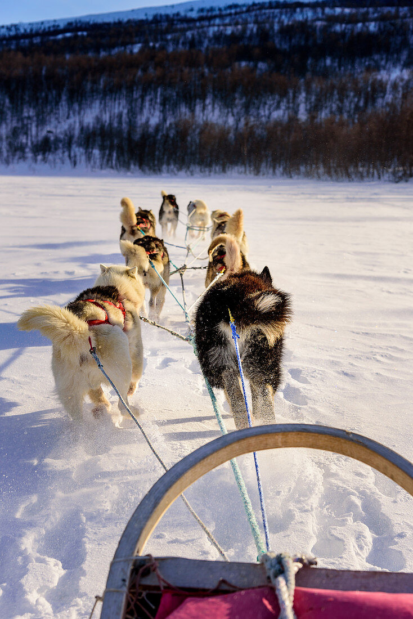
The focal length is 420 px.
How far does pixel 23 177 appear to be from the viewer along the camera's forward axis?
24.0 m

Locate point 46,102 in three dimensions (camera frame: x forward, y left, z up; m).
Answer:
(45.97, 17.46, 22.63)

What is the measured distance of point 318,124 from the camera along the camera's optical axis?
27703 mm

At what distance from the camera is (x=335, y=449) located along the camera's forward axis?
3.14 ft

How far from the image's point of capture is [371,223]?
9.40 meters

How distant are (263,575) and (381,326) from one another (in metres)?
3.39

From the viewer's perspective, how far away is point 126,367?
2.08m

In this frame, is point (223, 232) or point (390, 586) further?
point (223, 232)

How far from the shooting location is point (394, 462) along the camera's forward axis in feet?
2.82

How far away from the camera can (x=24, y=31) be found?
79.0m

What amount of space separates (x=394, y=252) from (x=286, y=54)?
185ft

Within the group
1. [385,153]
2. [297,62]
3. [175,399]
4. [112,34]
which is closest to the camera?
[175,399]

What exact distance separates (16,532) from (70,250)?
6.01m

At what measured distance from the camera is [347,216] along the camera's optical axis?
34.1ft

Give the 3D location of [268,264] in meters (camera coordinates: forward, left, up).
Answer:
(6.06, -0.89, 0.65)

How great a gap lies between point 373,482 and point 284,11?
8755 cm

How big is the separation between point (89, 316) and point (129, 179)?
83.0ft

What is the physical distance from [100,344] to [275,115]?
41.9 m

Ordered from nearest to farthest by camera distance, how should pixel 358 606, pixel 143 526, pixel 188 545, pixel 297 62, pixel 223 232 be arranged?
pixel 358 606 < pixel 143 526 < pixel 188 545 < pixel 223 232 < pixel 297 62

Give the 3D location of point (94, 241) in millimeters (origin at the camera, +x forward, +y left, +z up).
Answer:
(7809, 2077, 1261)

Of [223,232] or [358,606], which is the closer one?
[358,606]

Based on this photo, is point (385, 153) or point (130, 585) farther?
point (385, 153)

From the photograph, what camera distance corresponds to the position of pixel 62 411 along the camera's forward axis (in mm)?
2441
